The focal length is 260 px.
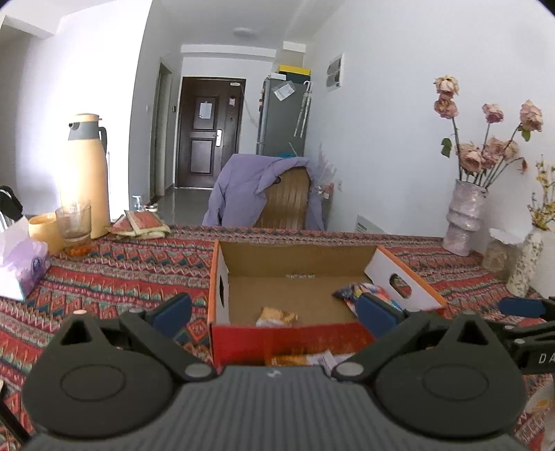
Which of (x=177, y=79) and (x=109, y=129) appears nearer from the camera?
(x=109, y=129)

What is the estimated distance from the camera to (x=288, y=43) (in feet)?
10.10

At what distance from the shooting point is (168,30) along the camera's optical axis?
2.56 meters

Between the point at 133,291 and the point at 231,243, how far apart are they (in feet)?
0.63

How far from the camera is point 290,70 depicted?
9.265 ft

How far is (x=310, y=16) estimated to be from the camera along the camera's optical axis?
2190 mm

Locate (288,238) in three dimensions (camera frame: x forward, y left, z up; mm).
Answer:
(690, -35, -18)

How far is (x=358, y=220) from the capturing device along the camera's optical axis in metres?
1.69

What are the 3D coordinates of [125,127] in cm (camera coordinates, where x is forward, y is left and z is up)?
(220.3, 155.1, 107.5)

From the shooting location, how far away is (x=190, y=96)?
4.07 meters

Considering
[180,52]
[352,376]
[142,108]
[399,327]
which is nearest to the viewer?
[352,376]

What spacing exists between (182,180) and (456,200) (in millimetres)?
4558

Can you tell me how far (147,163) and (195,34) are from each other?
2.20 metres

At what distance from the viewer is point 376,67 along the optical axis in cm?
138.0

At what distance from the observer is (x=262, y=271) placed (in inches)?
18.93

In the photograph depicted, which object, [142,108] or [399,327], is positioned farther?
[142,108]

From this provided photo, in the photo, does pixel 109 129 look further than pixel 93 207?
Yes

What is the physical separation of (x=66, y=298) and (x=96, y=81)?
9.260 ft

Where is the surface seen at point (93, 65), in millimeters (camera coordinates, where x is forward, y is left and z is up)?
(1836, 1965, 1798)

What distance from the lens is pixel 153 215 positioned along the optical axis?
66.1cm

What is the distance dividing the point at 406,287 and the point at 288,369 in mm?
413

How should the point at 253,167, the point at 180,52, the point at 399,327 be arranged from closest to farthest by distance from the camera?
the point at 399,327 → the point at 253,167 → the point at 180,52

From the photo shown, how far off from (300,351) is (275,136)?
3019 mm
